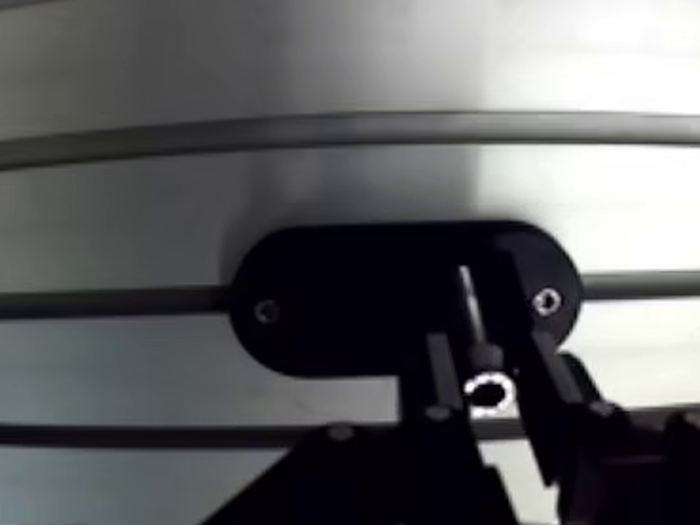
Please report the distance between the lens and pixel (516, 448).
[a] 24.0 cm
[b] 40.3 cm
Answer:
[a]
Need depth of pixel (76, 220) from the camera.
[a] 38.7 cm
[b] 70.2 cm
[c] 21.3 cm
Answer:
[c]
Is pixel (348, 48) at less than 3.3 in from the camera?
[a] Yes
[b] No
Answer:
[b]
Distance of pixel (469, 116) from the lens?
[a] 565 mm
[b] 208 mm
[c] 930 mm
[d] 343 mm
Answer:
[b]
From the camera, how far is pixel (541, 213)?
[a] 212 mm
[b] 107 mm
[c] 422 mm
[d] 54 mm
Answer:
[a]
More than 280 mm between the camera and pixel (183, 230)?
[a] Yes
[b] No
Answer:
[b]
